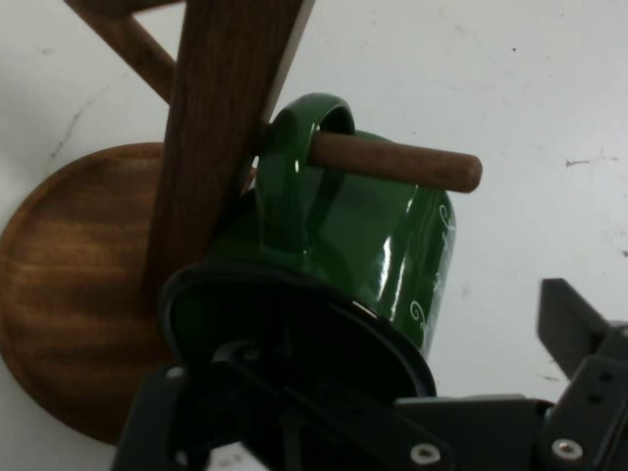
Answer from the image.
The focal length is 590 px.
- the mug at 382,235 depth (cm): 17
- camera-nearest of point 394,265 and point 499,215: point 394,265
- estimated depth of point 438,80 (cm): 41
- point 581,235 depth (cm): 39
